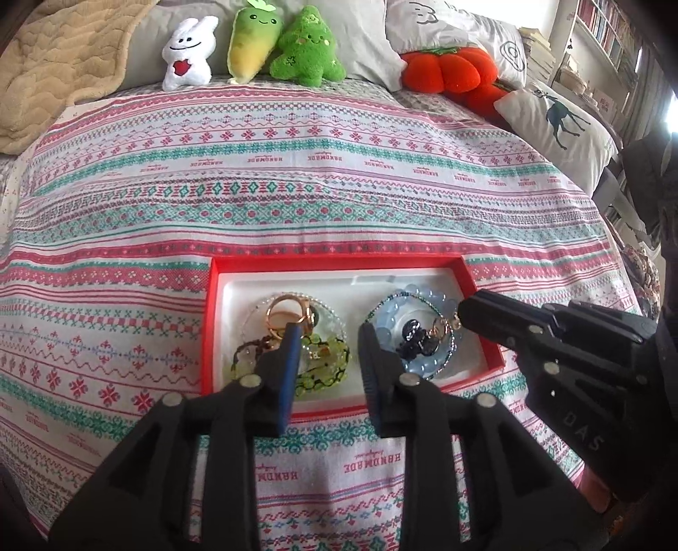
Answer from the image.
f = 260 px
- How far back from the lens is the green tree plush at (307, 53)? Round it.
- Close to 15 in.
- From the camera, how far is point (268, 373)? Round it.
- Estimated at 3 in.
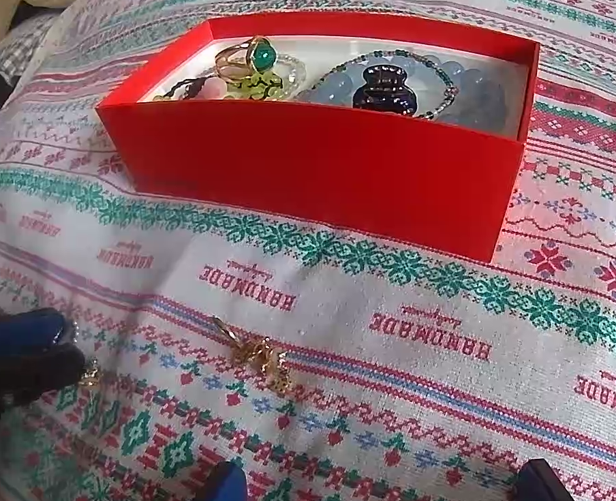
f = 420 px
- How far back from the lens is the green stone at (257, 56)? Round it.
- Close to 7 in.
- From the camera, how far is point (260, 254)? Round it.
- Estimated at 6 in.
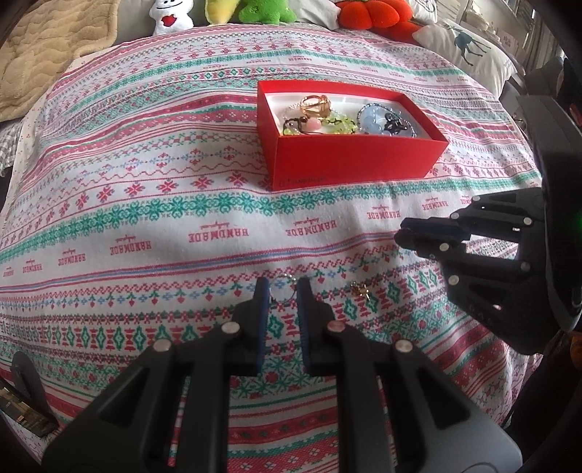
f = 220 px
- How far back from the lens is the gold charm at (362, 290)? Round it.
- Close to 6 in.
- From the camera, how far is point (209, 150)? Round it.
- Estimated at 7 in.
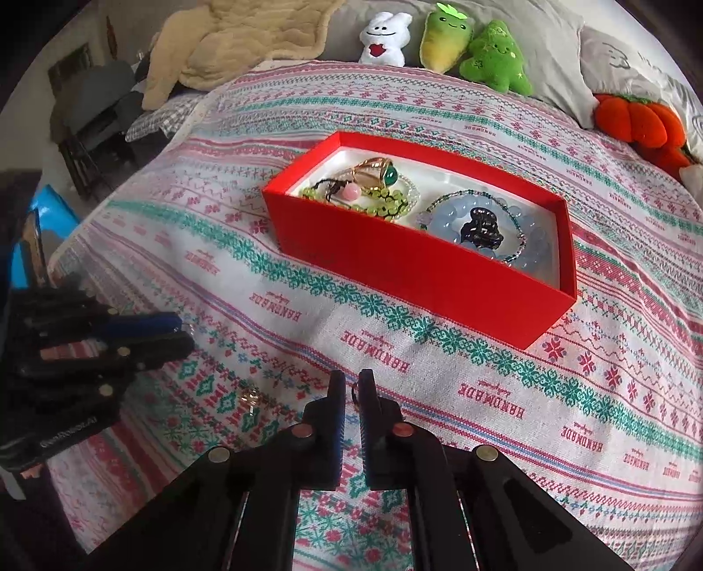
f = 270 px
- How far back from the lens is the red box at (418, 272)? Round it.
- Close to 5 in.
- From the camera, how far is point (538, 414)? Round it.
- Estimated at 4 in.
